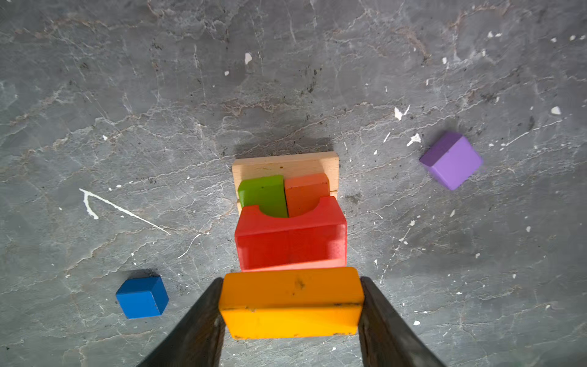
Estimate how far from the lens pixel (x=351, y=85) is. Give it in metres.

0.142

Checking: how far is pixel (x=110, y=164) from my camera right now in metres?

0.150

What's the range from the camera to pixel (x=247, y=248) in metres?

0.109

